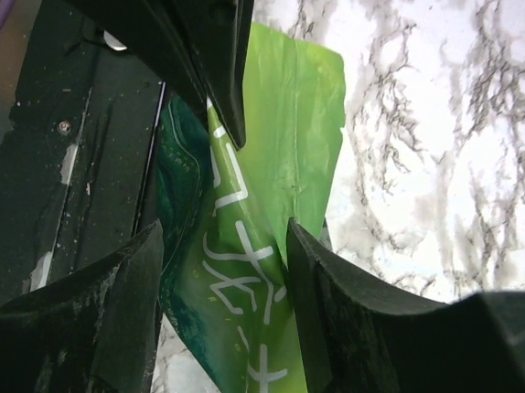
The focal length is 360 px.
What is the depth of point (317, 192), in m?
0.202
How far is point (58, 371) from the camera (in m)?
0.064
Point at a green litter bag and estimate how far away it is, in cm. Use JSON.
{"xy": [229, 202], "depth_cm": 13.2}
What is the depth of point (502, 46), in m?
0.410
